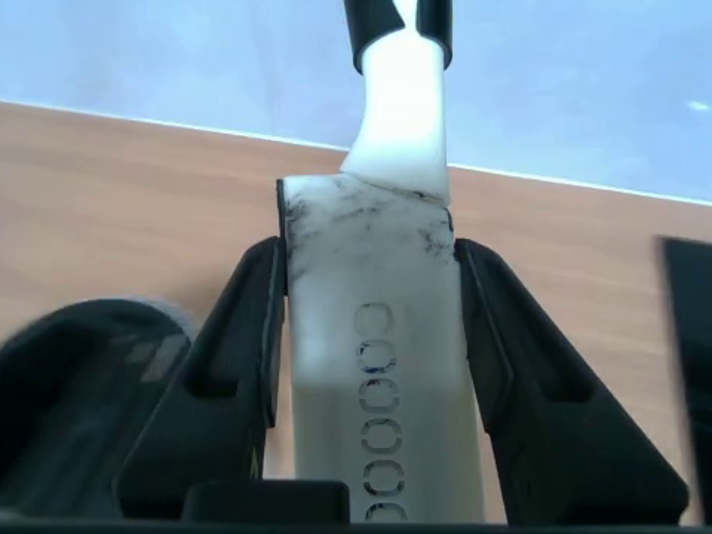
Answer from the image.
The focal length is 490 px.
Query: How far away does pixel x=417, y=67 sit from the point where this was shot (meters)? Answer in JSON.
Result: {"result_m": 0.130}
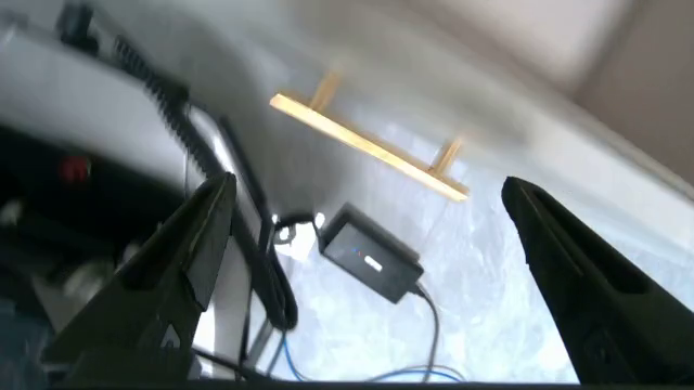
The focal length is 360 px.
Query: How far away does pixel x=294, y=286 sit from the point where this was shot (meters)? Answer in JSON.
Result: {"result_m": 0.782}
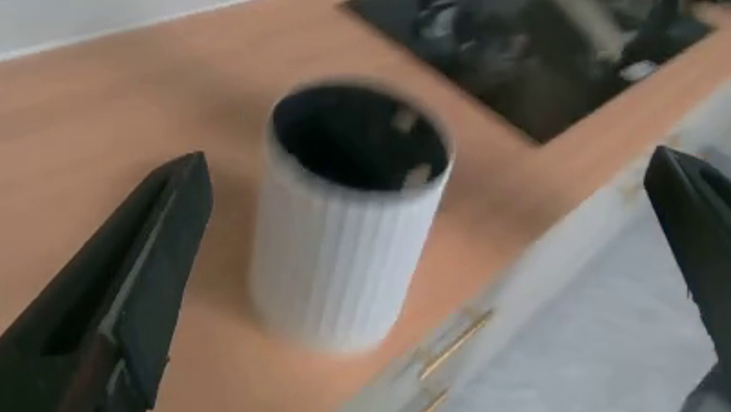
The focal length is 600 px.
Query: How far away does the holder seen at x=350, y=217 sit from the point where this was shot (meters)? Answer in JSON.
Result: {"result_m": 0.401}
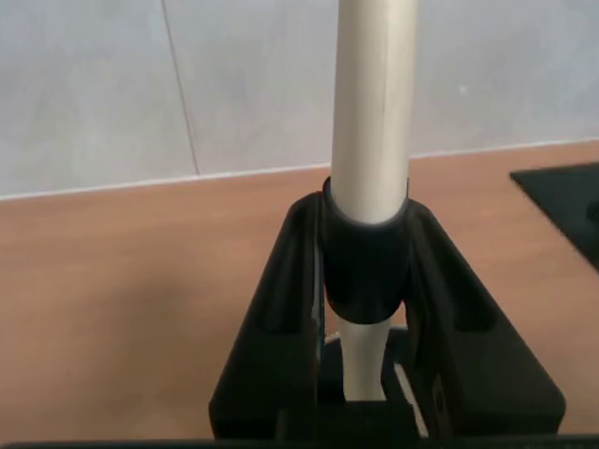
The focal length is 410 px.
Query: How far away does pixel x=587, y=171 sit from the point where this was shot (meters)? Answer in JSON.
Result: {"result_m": 0.660}
